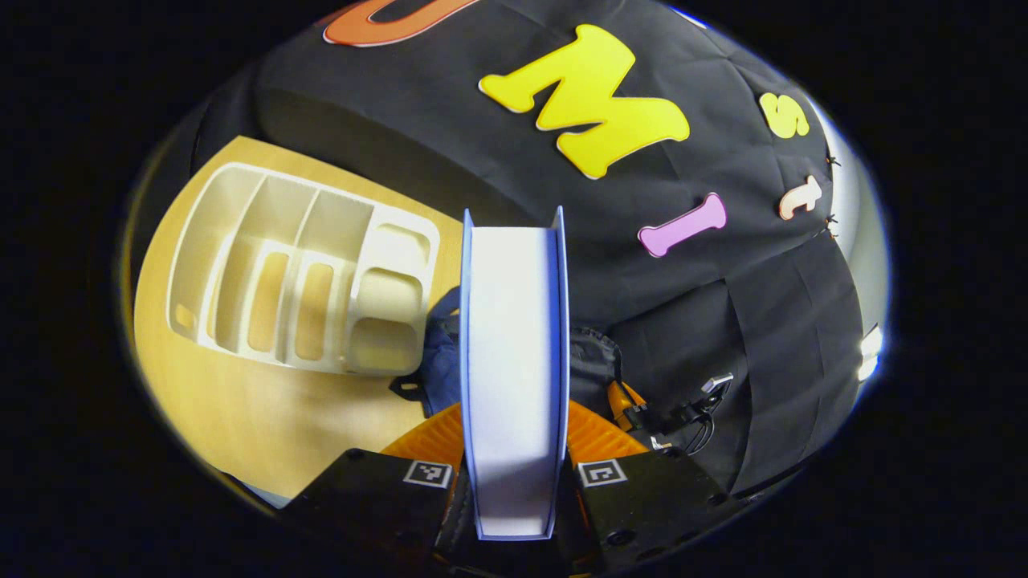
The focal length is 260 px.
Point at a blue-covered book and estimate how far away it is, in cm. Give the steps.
Pixel: (514, 353)
Opposite edges: (459, 374), (569, 374)
Size in pixels = 569 - 459 = 110 px
Actual size ≈ 4.4 cm
Distance from the camera = focal length × actual size / size in pixels = 260 × 4.4 / 110 = 10.4 cm
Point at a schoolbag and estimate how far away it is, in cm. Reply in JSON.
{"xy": [442, 361], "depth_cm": 43.7}
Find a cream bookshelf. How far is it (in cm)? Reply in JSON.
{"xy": [298, 273], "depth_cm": 30.4}
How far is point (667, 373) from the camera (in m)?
0.84
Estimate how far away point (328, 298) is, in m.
0.34
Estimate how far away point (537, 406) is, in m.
0.10
